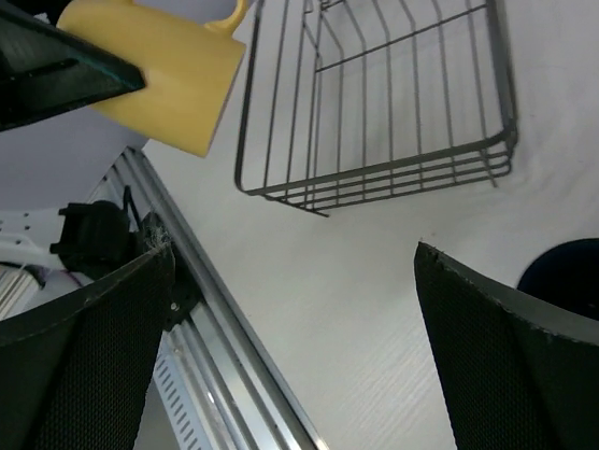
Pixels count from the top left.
1. How far away does the dark blue mug sit from the point where this was shot?
263 mm.
2. does the gripper need to shift right to line up with the dark blue mug
Return a boolean.
True
